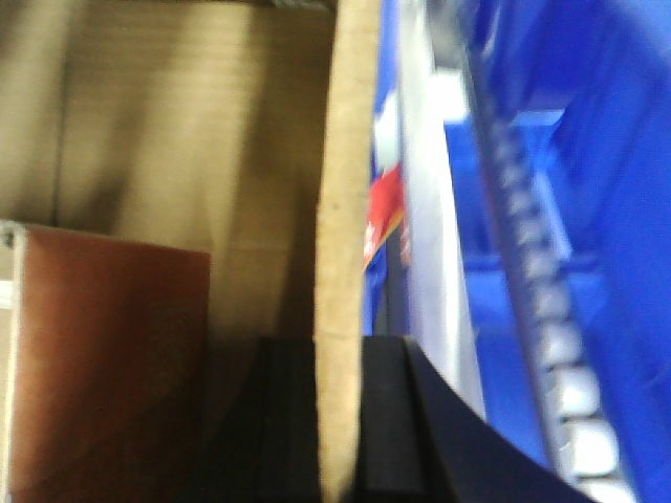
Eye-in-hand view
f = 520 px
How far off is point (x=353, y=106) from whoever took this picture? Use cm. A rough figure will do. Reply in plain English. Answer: The depth of point (x=353, y=106) is 11cm.
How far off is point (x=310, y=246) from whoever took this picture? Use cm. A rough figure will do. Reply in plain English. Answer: The depth of point (x=310, y=246) is 27cm.
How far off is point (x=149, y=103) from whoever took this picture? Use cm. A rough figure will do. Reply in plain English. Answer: The depth of point (x=149, y=103) is 28cm.
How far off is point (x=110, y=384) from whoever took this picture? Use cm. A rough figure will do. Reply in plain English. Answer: The depth of point (x=110, y=384) is 20cm.
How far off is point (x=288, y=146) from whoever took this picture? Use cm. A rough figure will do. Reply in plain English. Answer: The depth of point (x=288, y=146) is 28cm.
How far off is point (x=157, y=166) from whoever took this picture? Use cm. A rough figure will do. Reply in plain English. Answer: The depth of point (x=157, y=166) is 27cm.
